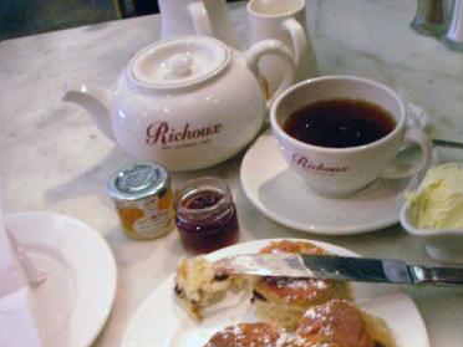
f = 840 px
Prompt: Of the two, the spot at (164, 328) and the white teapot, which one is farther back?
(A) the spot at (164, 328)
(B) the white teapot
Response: B

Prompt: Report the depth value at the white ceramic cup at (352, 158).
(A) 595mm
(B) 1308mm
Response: A

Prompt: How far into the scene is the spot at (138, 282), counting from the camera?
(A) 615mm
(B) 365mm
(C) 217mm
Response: A

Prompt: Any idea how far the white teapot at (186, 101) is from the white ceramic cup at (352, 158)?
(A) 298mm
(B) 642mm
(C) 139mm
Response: C

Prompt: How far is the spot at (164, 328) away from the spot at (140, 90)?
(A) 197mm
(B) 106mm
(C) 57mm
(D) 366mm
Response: A

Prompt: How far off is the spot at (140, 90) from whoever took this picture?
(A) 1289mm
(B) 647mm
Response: B

